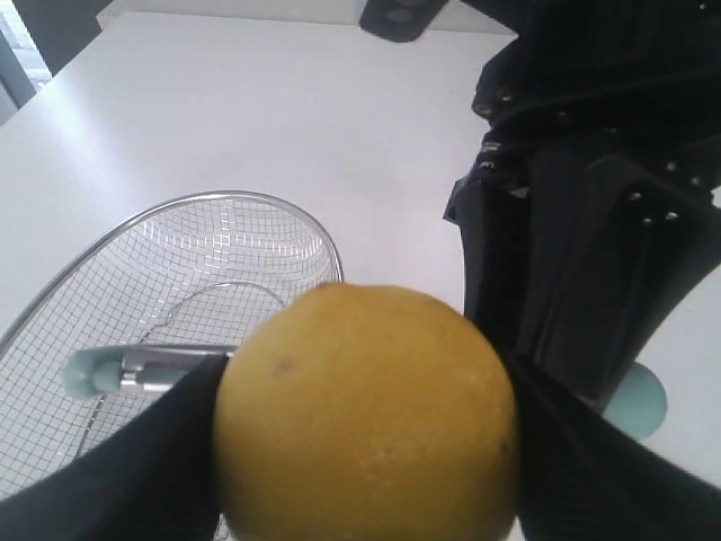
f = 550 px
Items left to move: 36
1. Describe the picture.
A black gripper and a blurry round yellow-orange object are in front of a wire mesh basket on a white surface.
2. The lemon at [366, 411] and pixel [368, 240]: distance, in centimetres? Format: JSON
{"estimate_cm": 39.8}
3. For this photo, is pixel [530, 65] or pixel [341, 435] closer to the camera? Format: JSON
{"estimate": "pixel [341, 435]"}
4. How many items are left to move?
36 items
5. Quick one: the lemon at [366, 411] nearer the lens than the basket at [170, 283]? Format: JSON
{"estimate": true}
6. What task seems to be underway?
The robot seems to be moving a round yellow-orange object into or out of a wire mesh basket.
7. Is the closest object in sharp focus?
No, it's blurry.
